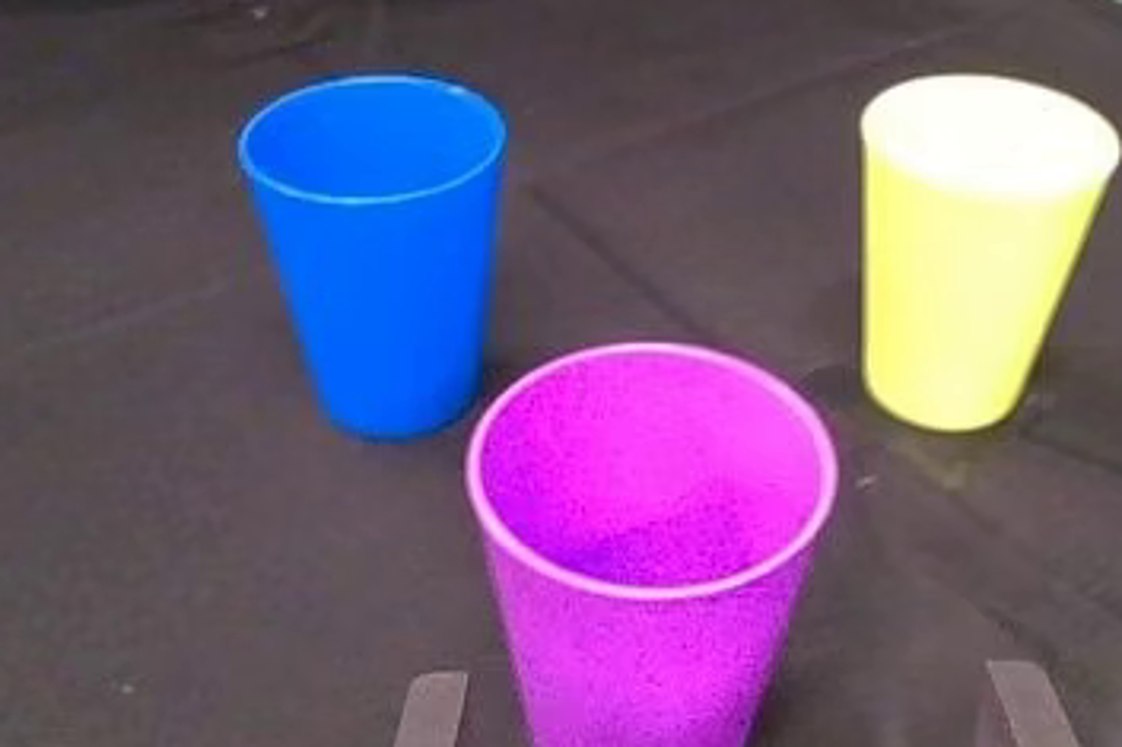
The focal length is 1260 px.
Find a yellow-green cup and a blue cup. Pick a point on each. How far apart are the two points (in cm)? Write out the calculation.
Yellow-green cup: pixel (964, 290), depth ≈ 31.4 cm
Blue cup: pixel (370, 166), depth ≈ 34.0 cm
Gap across the image ≈ 15.8 cm
Depth gap = 34.0 - 31.4 = 2.6 cm
Straight-line distance = sqrt(gap across the image^2 + depth gap^2) = sqrt(15.8^2 + 2.6^2) = 16.0 cm
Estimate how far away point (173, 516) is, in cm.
31.2
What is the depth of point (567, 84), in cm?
51.1
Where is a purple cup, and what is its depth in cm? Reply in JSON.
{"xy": [646, 481], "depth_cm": 25.2}
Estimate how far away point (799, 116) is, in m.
0.50
